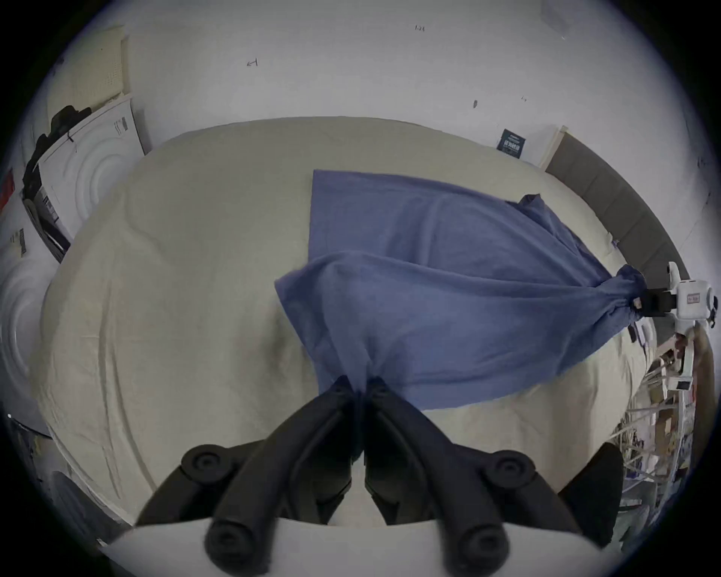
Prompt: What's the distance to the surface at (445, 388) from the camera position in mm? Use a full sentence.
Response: Judging by eye, the surface at (445, 388) is 171 millimetres from the camera.

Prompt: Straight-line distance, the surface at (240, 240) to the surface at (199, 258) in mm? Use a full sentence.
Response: The 3D distance between the surface at (240, 240) and the surface at (199, 258) comes to 58 millimetres.

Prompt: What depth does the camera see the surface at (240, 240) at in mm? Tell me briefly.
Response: The depth of the surface at (240, 240) is 232 millimetres.

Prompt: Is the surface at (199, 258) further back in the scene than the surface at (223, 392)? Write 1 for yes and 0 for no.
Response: 1

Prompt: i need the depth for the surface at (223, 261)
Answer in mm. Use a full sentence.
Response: The range from the camera to the surface at (223, 261) is 214 millimetres.

